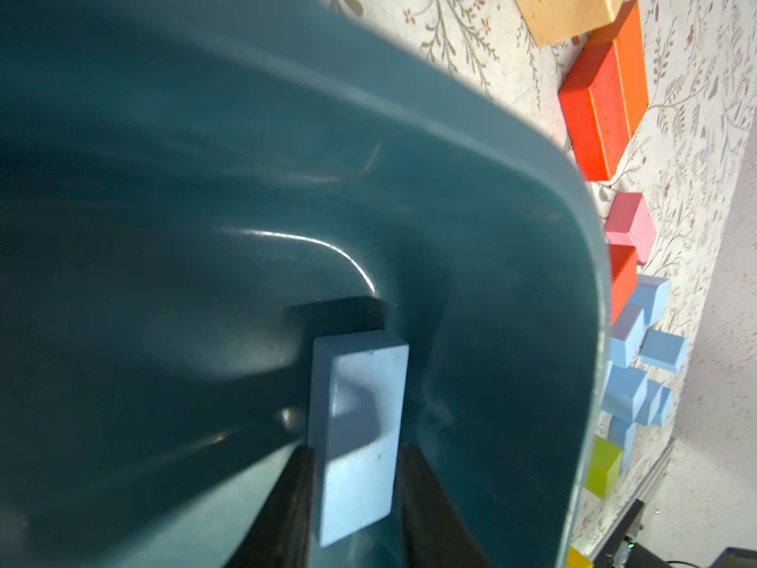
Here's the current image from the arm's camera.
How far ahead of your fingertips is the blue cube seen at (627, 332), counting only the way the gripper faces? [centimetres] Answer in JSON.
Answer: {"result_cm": 11.6}
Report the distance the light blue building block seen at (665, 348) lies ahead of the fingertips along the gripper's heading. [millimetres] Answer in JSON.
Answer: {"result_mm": 195}
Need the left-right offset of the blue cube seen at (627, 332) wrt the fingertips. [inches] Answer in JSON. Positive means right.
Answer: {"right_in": 7.1}
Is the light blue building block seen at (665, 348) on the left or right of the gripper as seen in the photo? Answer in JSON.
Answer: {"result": "right"}
